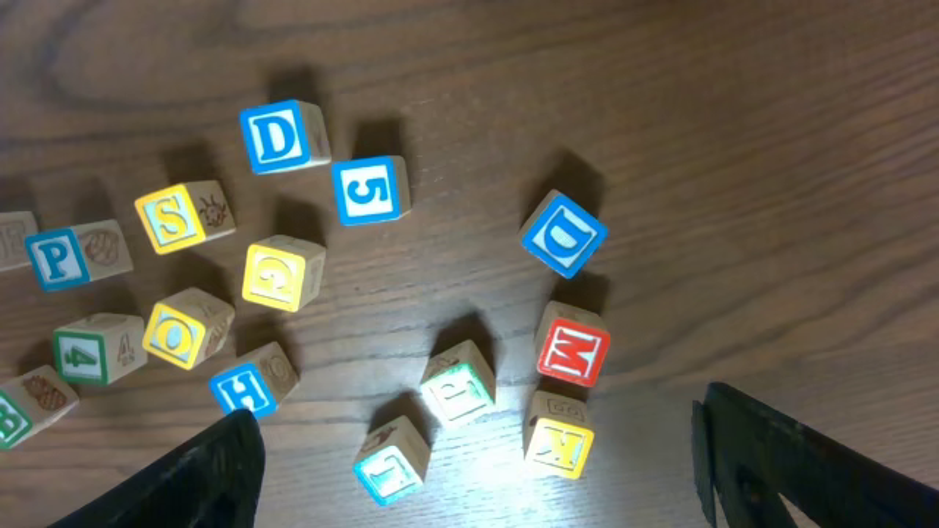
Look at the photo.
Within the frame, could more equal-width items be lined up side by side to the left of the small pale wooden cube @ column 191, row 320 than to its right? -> no
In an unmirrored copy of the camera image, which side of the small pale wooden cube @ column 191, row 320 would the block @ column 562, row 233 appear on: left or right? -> right
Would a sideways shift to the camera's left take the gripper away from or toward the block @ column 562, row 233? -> away from
